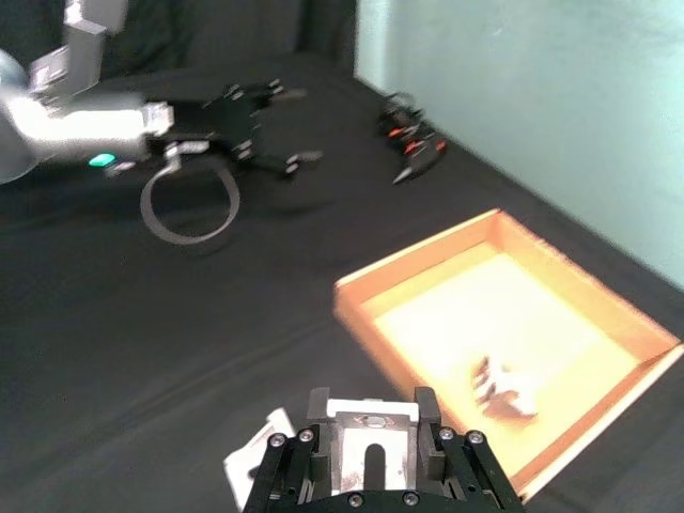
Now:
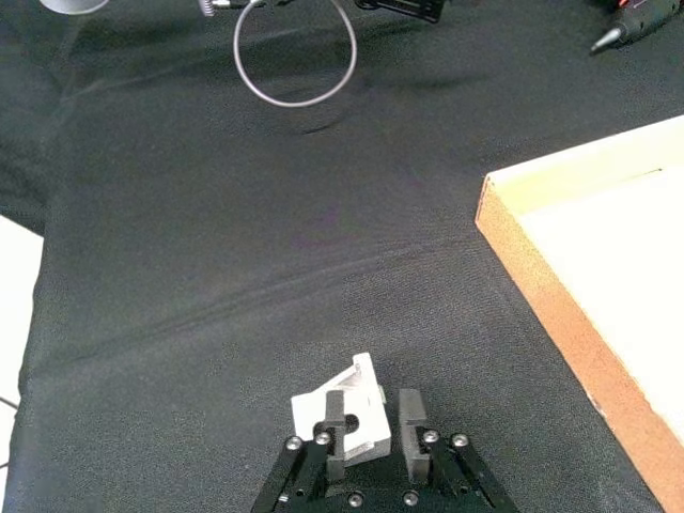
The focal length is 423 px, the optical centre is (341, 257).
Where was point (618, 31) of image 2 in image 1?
[409, 170]
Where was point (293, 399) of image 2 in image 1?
[227, 459]
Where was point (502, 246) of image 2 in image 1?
[353, 326]
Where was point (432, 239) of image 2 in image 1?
[307, 327]
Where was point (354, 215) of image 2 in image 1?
[249, 317]
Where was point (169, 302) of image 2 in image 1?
[109, 409]
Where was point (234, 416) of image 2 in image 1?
[181, 484]
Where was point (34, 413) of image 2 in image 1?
out of view
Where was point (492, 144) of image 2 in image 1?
[338, 254]
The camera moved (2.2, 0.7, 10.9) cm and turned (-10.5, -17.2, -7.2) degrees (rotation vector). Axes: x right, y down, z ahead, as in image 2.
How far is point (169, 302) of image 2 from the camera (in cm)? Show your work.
Match in image 1: (109, 409)
Lens distortion: small
Without the rotation = (109, 409) rotated by (10.5, 17.2, 7.2) degrees = (250, 296)
Disparity in x = 250 − 169 = 81 px
Pixels from centre = 250 − 341 = -91 px
Depth = (focal length × move right − pixels from centre × move ahead) ÷ disparity = (423 × 2.2 − (-91) × 10.9) ÷ 81 = (930.6 − (-991.9)) ÷ 81 = 1922.5 ÷ 81 = 23.7 cm
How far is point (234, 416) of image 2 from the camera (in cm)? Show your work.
Match in image 1: (181, 484)
Lens distortion: small
Without the rotation = (181, 484) rotated by (10.5, 17.2, 7.2) degrees = (302, 370)
Disparity in x = 302 − 234 = 68 px
Pixels from centre = 302 − 341 = -39 px
Depth = (focal length × move right − pixels from centre × move ahead) ÷ disparity = (423 × 2.2 − (-39) × 10.9) ÷ 68 = (930.6 − (-425.1)) ÷ 68 = 1355.7 ÷ 68 = 19.9 cm
